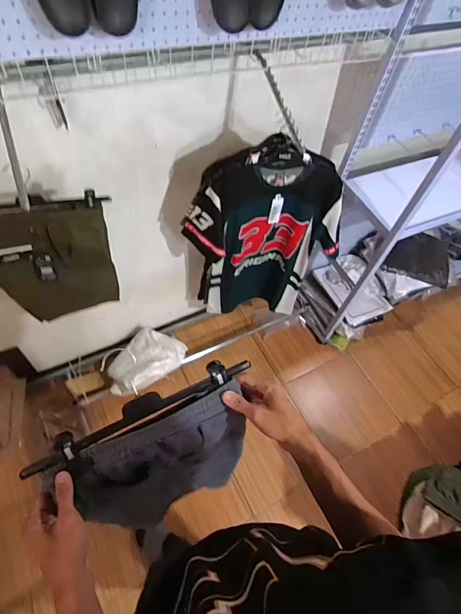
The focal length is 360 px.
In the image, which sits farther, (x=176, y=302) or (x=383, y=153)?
(x=176, y=302)

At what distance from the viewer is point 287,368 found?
1.762 metres

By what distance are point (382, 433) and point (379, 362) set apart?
1.113ft

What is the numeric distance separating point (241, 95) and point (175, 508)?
1478 mm

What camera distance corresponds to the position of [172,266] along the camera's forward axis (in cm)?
152.2

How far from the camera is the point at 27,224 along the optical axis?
2.815 feet

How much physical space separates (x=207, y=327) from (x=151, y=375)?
0.470 metres

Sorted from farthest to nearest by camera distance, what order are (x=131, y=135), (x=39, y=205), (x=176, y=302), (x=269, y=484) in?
(x=176, y=302), (x=269, y=484), (x=131, y=135), (x=39, y=205)

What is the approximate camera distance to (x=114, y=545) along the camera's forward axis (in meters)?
1.257

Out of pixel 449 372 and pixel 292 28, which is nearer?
pixel 292 28

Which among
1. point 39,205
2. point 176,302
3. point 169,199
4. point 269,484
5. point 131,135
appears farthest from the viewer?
point 176,302

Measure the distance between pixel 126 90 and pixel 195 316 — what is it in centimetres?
104.7

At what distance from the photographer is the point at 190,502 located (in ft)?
4.697

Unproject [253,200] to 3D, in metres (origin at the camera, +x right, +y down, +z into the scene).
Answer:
(0.071, -0.332, 1.135)

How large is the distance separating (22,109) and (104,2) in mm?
377

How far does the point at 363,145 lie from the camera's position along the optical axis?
1.270m

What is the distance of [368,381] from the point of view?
69.73 inches

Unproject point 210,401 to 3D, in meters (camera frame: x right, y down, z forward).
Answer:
(-0.030, 0.144, 0.552)

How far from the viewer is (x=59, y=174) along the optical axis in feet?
3.445

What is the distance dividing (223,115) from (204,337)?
105.0 centimetres

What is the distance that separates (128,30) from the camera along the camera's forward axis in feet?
2.310

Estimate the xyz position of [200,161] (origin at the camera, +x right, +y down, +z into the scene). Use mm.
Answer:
(-102, -498, 1248)

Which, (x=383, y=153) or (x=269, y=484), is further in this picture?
(x=269, y=484)
